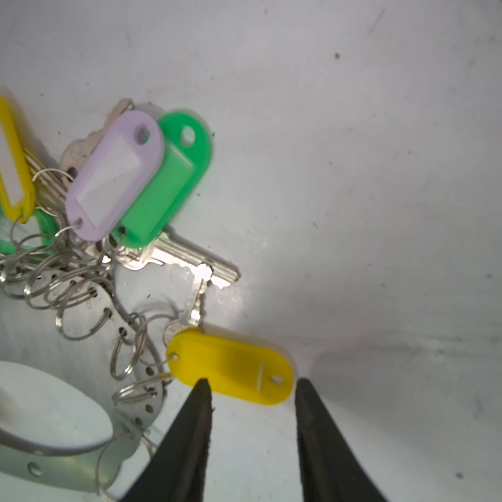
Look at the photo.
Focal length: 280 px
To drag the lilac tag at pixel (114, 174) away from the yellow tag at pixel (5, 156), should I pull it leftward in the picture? no
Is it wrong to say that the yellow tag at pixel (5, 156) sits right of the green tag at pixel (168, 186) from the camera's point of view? yes
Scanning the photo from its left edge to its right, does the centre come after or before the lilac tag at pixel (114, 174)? after
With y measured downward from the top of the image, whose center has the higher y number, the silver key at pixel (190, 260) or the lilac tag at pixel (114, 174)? the silver key
